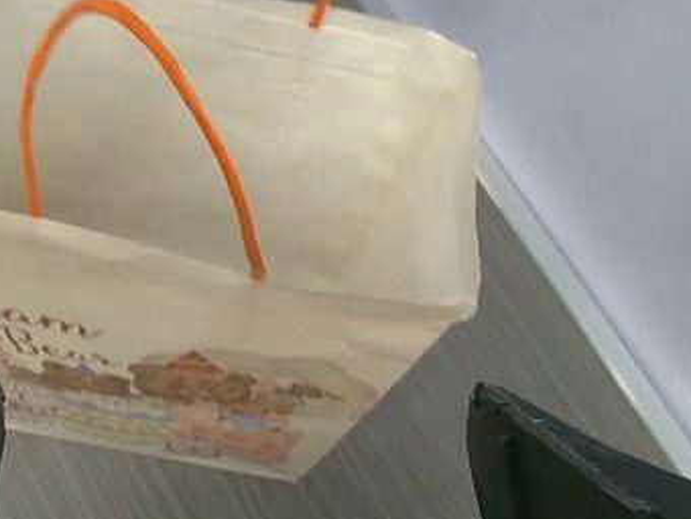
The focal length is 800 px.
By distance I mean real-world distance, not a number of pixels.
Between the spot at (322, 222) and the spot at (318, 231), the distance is 0.3 inches.
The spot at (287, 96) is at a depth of 13.9 inches.
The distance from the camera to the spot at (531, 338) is 23.4 inches.
